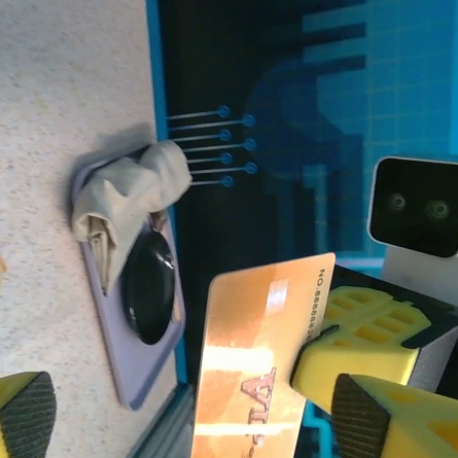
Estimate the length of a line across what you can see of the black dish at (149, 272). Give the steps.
Actual size ≈ 14.6 cm
Opposite edges: (148, 232), (148, 344)
Size in the image = 344 - 232 = 112 px
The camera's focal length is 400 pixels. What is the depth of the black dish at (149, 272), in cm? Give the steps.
Distance from the camera = focal length * actual size / size in the image = 400 * 14.6 / 112 = 52.1 cm
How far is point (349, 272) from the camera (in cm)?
19.8
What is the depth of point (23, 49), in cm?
33.6
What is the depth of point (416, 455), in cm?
6.1
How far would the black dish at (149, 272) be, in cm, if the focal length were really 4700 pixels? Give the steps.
Distance from the camera = focal length * actual size / size in the image = 4700 * 14.6 / 112 = 612.7 cm
